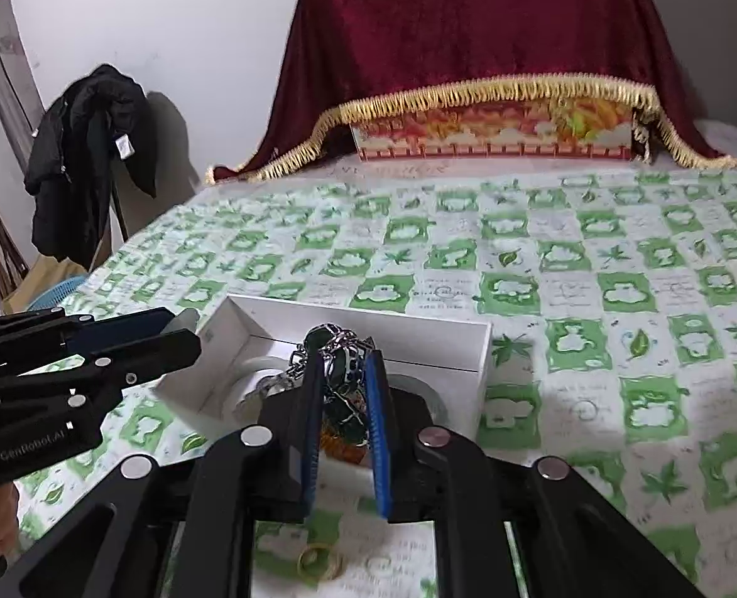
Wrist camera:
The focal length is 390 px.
<question>Is it the point at (611, 372) or the point at (619, 143) that's closer to the camera?
a: the point at (619, 143)
b: the point at (611, 372)</question>
<answer>b</answer>
<question>I wonder if the point at (212, 416) is further away from the camera than the point at (175, 300).
a: Yes
b: No</question>
<answer>b</answer>
<question>Along the viewing direction, how far away is the point at (497, 162)?
a: 1.229 m
b: 0.747 m
c: 0.454 m</question>
<answer>c</answer>
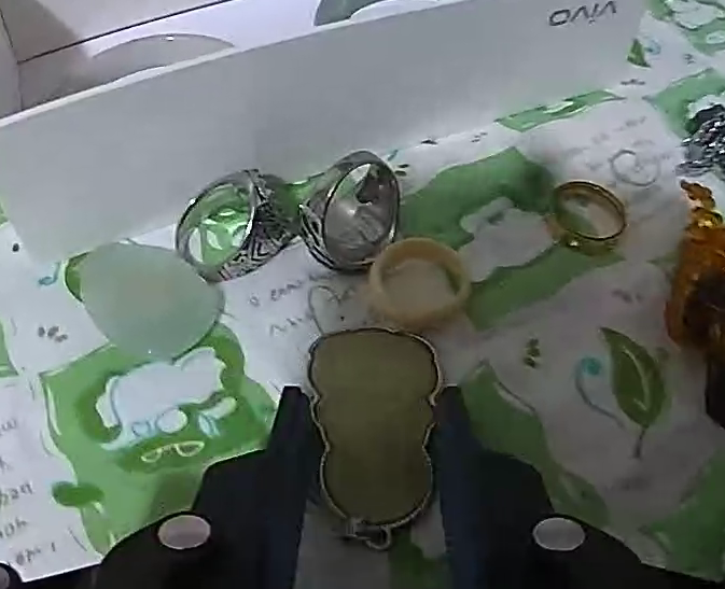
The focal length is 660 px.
<question>Is it the point at (161, 18) or the point at (617, 552) that's closer to the camera?
a: the point at (617, 552)
b: the point at (161, 18)</question>
<answer>a</answer>
<question>I wonder if the point at (177, 28) is further away from the camera than the point at (238, 503).
a: Yes
b: No</question>
<answer>a</answer>
<question>Along the viewing direction, how far away is the point at (40, 520)?
a: 0.055 m
b: 0.114 m
c: 0.236 m</question>
<answer>b</answer>
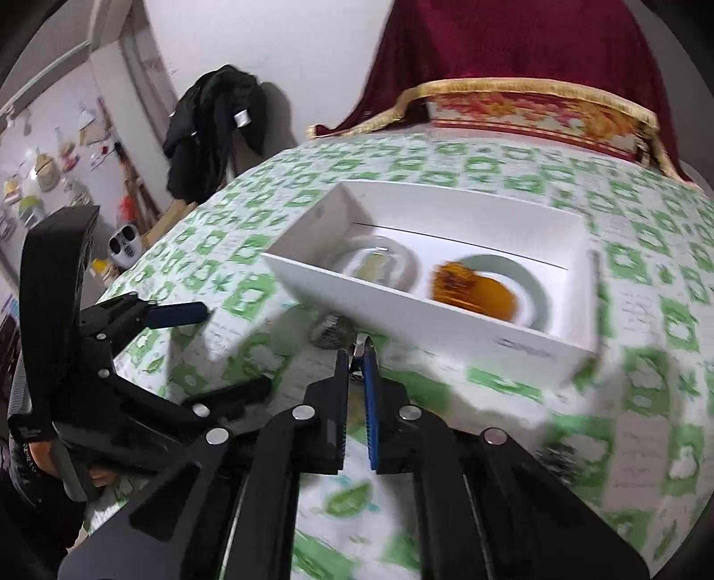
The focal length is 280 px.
<question>Is it the point at (311, 237) or the point at (187, 93) that's closer to the camera?
a: the point at (187, 93)
b: the point at (311, 237)</question>
<answer>b</answer>
<question>I wonder if the point at (391, 107) is further away from the camera than the point at (351, 461).
a: No
b: Yes</question>
<answer>b</answer>
<question>Along the viewing direction, how far away is the point at (331, 448)?
a: 0.102 m
b: 0.152 m
c: 0.068 m</question>
<answer>c</answer>
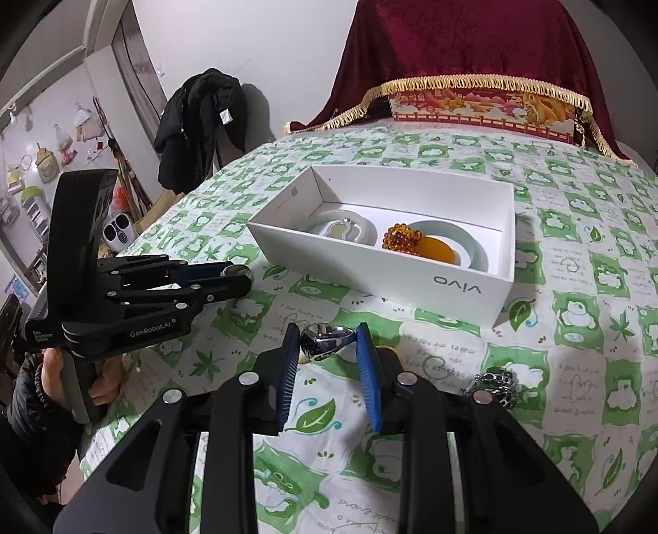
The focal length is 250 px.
<question>Is it the point at (146, 360) or the point at (401, 77) that's closer to the camera?
a: the point at (401, 77)
b: the point at (146, 360)</question>
<answer>b</answer>
<question>I wonder if the point at (137, 324) is further away from the camera than the point at (195, 405).
a: No
b: Yes</question>
<answer>b</answer>
<question>Along the viewing direction, how far away is the point at (484, 264)?
a: 0.152 m
b: 0.070 m</question>
<answer>a</answer>
